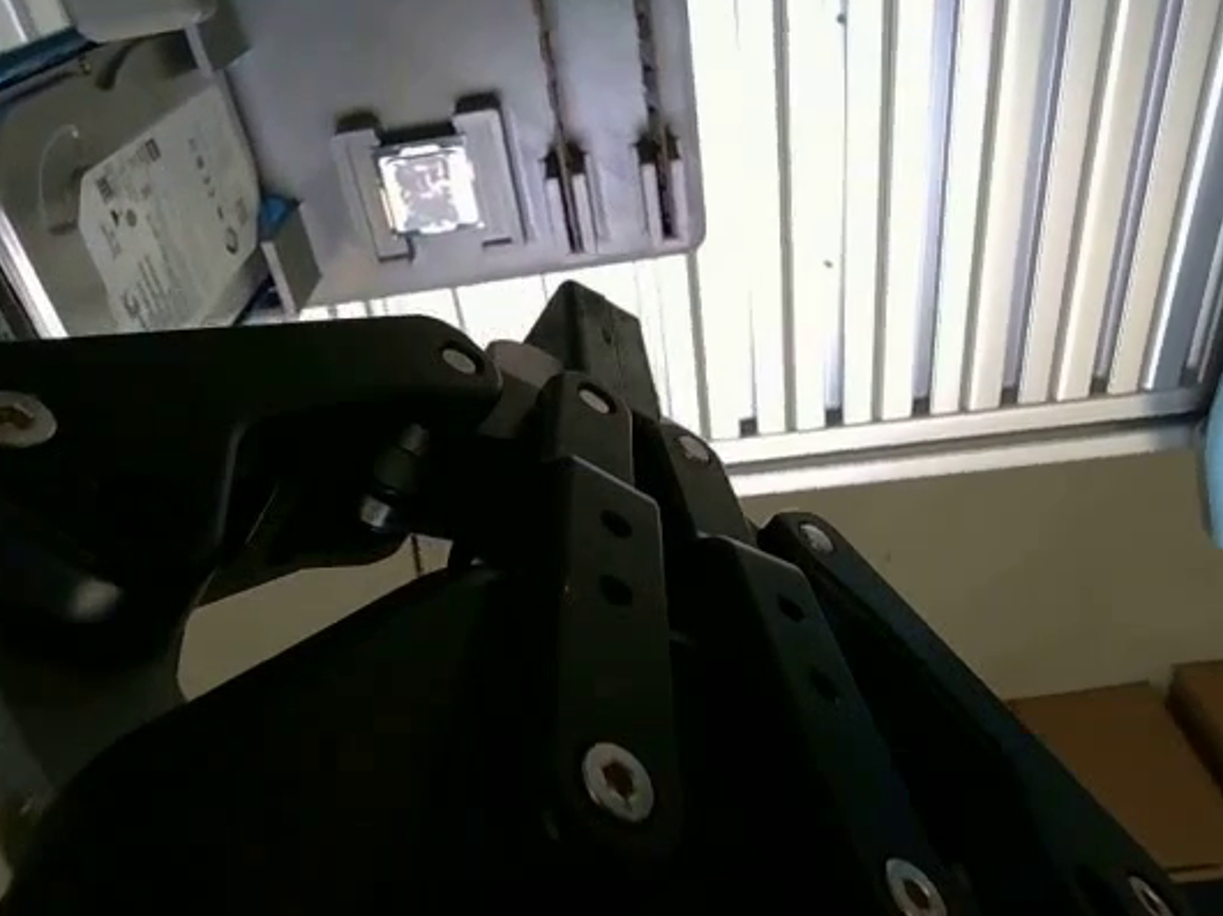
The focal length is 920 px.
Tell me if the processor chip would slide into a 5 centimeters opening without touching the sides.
yes

